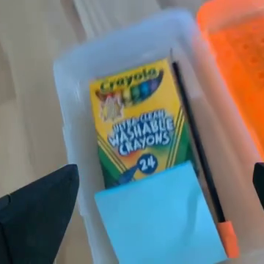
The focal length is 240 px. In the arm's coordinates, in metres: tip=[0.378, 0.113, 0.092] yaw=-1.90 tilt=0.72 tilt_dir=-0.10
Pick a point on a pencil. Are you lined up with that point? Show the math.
Pencil: pixel (202, 157)
Going straight down, the gripper lands at: (179, 188)
Gap right in the picture: about 0.018 m
Gap up in the picture: about 0.027 m
Picture right, in the arm's axes = (cos(yaw), sin(yaw)) = (cos(-1.90), sin(-1.90)) = (-0.323, -0.946)
Picture up, in the arm's axes = (-sin(yaw), cos(yaw)) = (0.946, -0.323)
Move = gap right * picture right + gap up * picture up = 0.018 * (-0.323, -0.946) + 0.027 * (0.946, -0.323) = (0.020, -0.026) m
Goal = tip + move = (0.378, 0.113) + (0.020, -0.026) = (0.398, 0.087) m
Length of the move = sqrt(0.020^2 + (-0.026)^2) = 0.033 m
Lined up (within 0.02 m)? 0.033 >= 0.02, so no
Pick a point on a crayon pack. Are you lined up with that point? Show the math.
Crayon pack: pixel (138, 121)
Going straight down, the gripper lands at: (179, 188)
Gap right in the picture: about -0.029 m
Gap up in the picture: about 0.052 m
Picture right, in the arm's axes = (cos(yaw), sin(yaw)) = (cos(-1.90), sin(-1.90)) = (-0.323, -0.946)
Picture up, in the arm's axes = (-sin(yaw), cos(yaw)) = (0.946, -0.323)
Move = gap right * picture right + gap up * picture up = -0.029 * (-0.323, -0.946) + 0.052 * (0.946, -0.323) = (0.059, 0.011) m
Goal = tip + move = (0.378, 0.113) + (0.059, 0.011) = (0.437, 0.124) m
Length of the move = sqrt(0.059^2 + 0.011^2) = 0.060 m
Lined up (within 0.02 m)? 0.060 >= 0.02, so no
